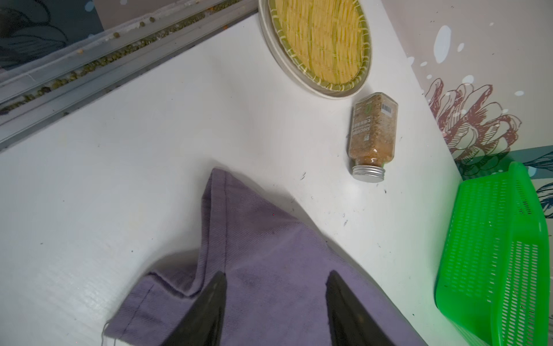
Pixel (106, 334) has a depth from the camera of 0.15 m.
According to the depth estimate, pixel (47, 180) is 0.14 m from the camera.
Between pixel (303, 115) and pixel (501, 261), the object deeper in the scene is pixel (501, 261).
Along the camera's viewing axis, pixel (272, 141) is 0.24 m out.
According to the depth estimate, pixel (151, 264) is 0.17 m from the camera.
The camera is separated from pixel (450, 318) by 0.36 m.
